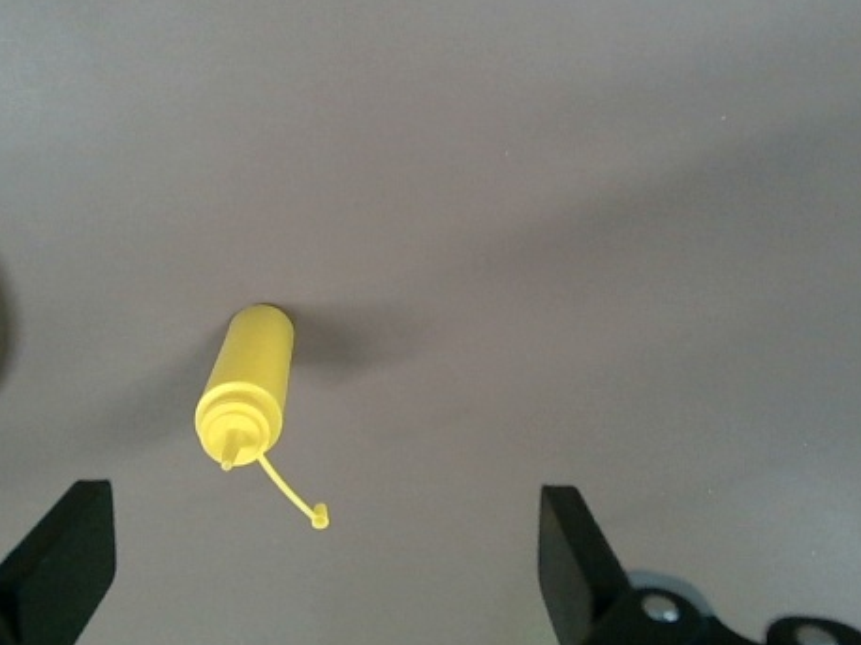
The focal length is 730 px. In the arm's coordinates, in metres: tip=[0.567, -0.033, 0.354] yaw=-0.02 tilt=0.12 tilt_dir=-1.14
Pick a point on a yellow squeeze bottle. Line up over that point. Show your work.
Yellow squeeze bottle: at (239, 410)
Going straight down, the gripper lands at: (333, 211)
Error right in the picture ~ -0.051 m
Error up in the picture ~ -0.082 m
Picture right, in the arm's axes = (cos(yaw), sin(yaw)) = (cos(-0.02), sin(-0.02)) = (1.000, -0.020)
Picture up, in the arm's axes = (-sin(yaw), cos(yaw)) = (0.020, 1.000)
Move = error right * picture right + error up * picture up = -0.051 * (1.000, -0.020) + (-0.082) * (0.020, 1.000) = (-0.053, -0.081) m
New position = tip + move = (0.567, -0.033) + (-0.053, -0.081) = (0.514, -0.114) m
Length of the move = sqrt((-0.053)**2 + (-0.081)**2) = 0.097 m
Lined up before moving (within 0.02 m)? 0.097 >= 0.02, so no
